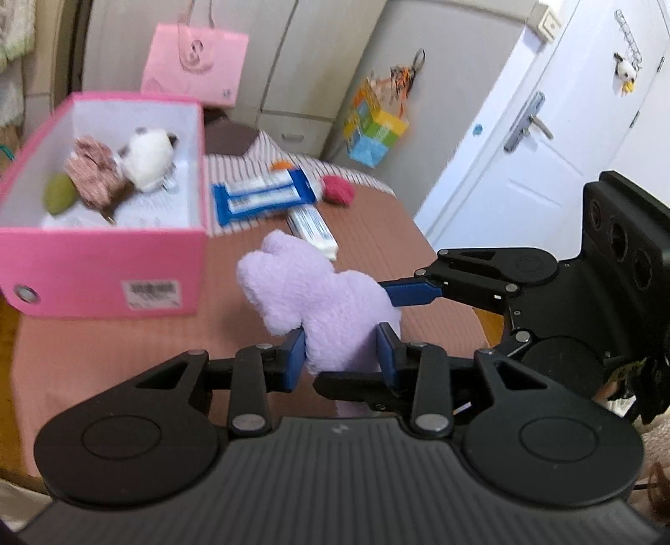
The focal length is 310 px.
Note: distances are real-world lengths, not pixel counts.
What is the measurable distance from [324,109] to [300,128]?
0.120 m

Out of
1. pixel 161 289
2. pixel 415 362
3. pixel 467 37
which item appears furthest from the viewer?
pixel 467 37

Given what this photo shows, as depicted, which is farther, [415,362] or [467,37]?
[467,37]

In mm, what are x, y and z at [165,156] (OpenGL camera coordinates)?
(-209, 126, -321)

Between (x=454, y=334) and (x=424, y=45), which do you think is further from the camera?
(x=424, y=45)

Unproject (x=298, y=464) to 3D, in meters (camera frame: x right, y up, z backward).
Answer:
(-0.008, -0.038, -0.049)

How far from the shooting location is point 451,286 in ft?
0.628

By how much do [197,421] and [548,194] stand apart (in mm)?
1261

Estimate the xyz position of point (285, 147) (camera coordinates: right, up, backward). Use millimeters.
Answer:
(-216, 457, -1201)

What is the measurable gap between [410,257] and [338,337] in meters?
0.325

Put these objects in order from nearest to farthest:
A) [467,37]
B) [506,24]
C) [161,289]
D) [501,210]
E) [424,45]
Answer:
[161,289] → [506,24] → [467,37] → [424,45] → [501,210]

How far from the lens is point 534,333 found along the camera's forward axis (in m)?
0.119

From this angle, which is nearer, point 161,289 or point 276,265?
point 276,265

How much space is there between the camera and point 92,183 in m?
0.256

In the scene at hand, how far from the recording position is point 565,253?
3.979ft

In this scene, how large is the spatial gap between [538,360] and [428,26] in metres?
1.020

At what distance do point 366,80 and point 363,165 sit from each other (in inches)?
11.75

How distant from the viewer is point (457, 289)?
0.189 m

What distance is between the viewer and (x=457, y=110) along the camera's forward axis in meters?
0.701

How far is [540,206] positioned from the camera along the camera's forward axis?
1012mm

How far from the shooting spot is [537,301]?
0.139 metres

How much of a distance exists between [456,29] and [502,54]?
198 millimetres

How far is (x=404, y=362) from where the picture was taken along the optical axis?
0.102 meters
